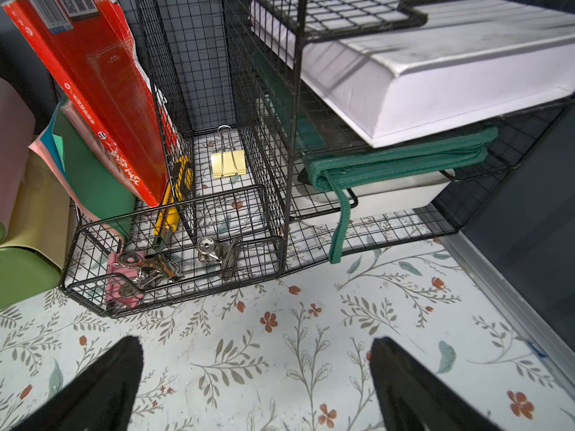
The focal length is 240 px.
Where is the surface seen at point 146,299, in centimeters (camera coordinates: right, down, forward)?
(-13.9, 7.7, 22.3)

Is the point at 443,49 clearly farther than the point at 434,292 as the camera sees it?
No

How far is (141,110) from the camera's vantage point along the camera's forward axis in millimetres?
296

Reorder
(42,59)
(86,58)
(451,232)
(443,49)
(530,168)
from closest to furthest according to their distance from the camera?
1. (443,49)
2. (42,59)
3. (86,58)
4. (530,168)
5. (451,232)

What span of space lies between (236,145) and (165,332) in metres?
0.289

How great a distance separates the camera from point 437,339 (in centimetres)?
24.0

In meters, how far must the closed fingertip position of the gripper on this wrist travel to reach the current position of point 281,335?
0.148

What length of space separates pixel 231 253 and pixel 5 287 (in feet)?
0.733

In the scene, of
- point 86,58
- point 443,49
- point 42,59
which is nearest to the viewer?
point 443,49

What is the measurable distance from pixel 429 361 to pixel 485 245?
0.161 m

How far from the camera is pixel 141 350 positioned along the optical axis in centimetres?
8.6

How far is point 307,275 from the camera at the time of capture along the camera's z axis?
271 millimetres

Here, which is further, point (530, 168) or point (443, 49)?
point (530, 168)

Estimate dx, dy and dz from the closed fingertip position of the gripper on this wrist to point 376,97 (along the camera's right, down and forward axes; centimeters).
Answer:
(6.3, -11.5, 5.6)

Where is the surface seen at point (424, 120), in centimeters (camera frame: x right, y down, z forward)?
(8.9, -5.8, 17.0)

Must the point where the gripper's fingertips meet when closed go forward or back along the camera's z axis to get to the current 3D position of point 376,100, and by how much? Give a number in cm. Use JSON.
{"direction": "forward", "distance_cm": 5.6}

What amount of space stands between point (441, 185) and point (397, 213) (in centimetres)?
5.4

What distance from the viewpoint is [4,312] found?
222 millimetres

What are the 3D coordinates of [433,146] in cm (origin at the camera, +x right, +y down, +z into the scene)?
(12.1, -5.5, 21.9)

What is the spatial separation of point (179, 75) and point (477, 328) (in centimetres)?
47.9

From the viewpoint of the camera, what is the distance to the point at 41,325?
0.716ft

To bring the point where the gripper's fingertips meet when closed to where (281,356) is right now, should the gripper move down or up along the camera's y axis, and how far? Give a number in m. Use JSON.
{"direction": "down", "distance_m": 0.070}

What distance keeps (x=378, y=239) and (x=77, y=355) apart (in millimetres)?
333

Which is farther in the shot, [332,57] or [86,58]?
[86,58]

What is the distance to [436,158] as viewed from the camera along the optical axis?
23.6 centimetres

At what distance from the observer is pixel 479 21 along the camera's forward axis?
18.8cm

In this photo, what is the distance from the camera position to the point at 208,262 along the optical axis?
0.878 ft
